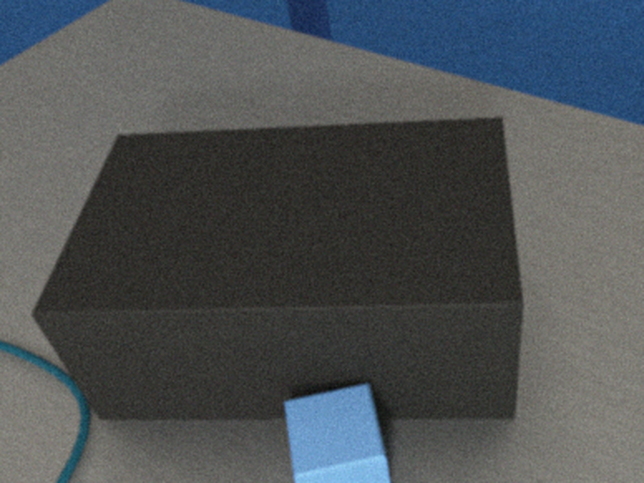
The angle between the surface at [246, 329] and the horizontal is 90 degrees.
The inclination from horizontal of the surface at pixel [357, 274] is 0 degrees.
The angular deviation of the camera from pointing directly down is 46 degrees.
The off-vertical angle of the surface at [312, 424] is 90 degrees.
